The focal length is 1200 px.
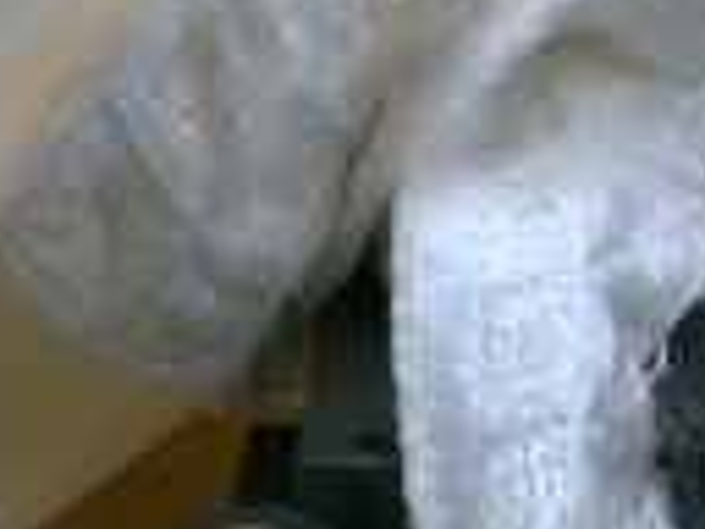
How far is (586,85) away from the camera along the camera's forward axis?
93mm

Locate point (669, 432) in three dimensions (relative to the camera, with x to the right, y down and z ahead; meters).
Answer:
(0.023, 0.012, 0.085)

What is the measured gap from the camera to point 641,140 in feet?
0.306

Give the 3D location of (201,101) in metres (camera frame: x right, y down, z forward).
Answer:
(-0.012, -0.013, 0.095)

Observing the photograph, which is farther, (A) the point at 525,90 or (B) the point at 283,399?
(B) the point at 283,399

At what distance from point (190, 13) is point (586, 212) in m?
0.034

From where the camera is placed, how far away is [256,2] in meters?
0.094

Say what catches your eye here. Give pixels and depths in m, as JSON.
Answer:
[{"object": "cloth", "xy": [570, 112], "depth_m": 0.093}]

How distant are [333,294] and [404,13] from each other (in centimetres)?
2.4

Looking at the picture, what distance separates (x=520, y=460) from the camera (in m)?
0.079

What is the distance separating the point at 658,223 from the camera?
9.2 centimetres

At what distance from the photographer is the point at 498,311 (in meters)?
0.085

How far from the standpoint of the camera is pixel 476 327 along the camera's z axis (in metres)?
0.084

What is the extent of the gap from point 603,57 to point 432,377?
3.0cm

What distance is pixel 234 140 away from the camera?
0.095 meters
